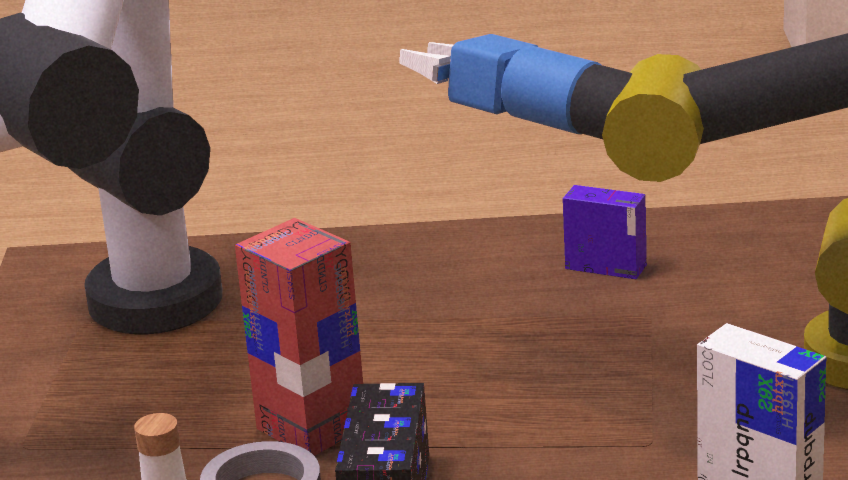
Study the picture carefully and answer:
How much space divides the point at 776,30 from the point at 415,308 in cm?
260.9

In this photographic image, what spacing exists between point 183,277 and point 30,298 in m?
0.18

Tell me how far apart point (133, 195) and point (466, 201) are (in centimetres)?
189.6

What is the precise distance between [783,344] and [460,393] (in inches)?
15.53

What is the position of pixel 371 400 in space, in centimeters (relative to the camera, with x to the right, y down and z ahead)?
(-4.5, 13.7, 175.3)

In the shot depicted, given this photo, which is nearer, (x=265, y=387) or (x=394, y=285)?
(x=265, y=387)

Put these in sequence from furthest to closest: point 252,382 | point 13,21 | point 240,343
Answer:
point 240,343 → point 252,382 → point 13,21

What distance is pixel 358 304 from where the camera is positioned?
2065mm

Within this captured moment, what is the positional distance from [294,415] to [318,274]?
13.8 cm

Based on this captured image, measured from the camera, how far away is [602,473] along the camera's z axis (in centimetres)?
176.6

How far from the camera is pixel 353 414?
1.74 metres

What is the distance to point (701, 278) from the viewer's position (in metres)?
2.07

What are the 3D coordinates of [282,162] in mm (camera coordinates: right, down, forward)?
(-277, -152, 4035)

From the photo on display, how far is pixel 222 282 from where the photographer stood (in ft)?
6.98

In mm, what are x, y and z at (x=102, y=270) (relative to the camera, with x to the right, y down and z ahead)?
(-326, 31, 2090)

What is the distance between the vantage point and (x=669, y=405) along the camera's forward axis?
1857 mm

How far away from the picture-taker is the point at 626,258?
81.36 inches

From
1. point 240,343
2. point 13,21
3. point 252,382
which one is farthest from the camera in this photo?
point 240,343

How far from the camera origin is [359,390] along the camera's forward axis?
1.77 m

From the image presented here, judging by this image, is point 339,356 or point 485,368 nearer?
point 339,356

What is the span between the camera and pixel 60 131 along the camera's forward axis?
1.67 m

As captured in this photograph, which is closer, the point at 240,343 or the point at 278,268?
the point at 278,268

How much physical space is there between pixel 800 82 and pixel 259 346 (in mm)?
519
